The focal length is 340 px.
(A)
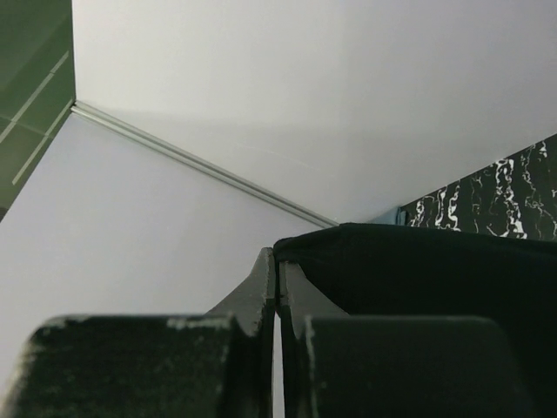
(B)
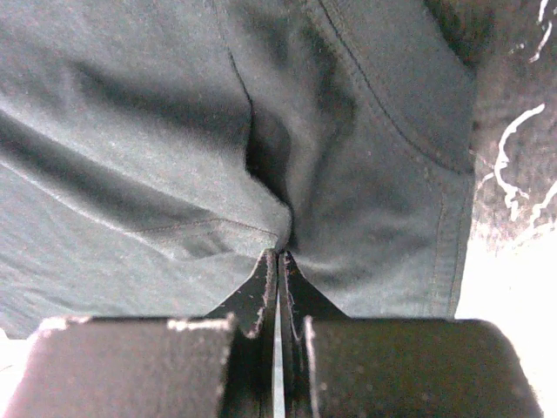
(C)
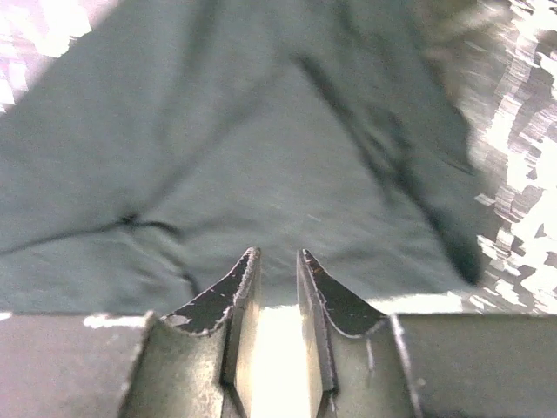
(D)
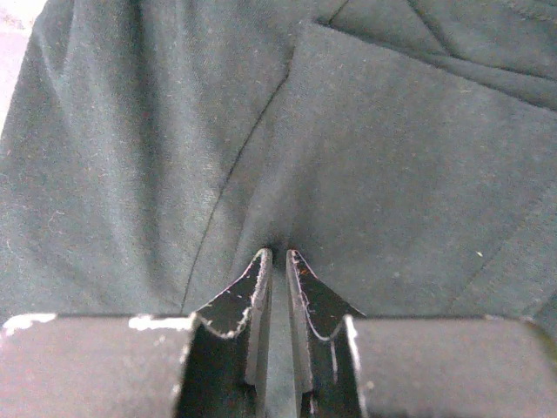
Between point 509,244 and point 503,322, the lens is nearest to point 503,322.
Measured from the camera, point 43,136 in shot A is 218.3 centimeters away.
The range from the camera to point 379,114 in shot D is 12.9 centimeters.
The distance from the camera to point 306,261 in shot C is 12.9 centimeters.
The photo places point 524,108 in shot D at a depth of 12.1 centimeters.
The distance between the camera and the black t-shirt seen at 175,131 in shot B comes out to 13.7 centimeters.
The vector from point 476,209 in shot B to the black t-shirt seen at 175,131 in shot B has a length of 11.8 centimeters.
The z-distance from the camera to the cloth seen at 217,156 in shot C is 26.6 centimeters.
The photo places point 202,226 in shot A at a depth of 97.5 centimeters.
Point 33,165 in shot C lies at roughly 34.8 centimeters from the camera.
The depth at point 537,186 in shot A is 65.6 centimeters.
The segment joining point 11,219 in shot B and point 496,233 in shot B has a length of 33.6 centimeters.
